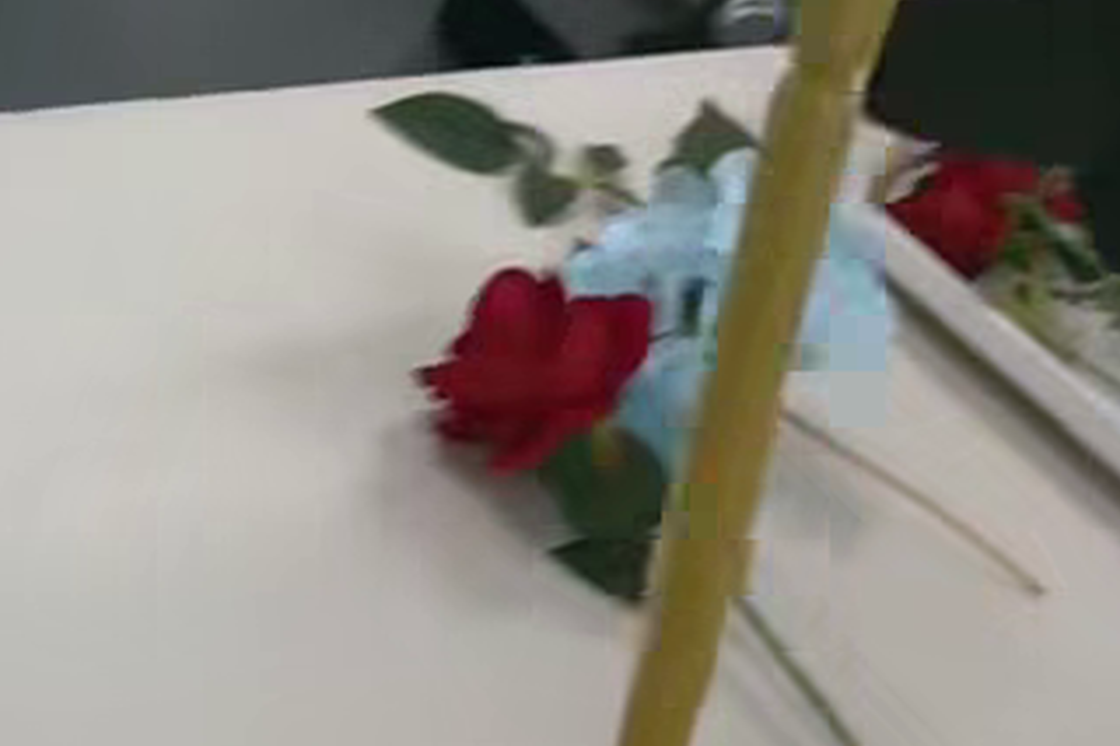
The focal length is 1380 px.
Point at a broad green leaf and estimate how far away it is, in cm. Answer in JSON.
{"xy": [453, 131], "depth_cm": 70.4}
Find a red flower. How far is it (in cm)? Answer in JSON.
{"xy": [523, 373], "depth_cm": 49.2}
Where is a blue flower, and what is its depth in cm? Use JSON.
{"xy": [687, 246], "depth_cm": 56.8}
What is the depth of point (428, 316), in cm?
59.2
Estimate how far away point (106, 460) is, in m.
0.45
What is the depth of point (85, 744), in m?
0.38
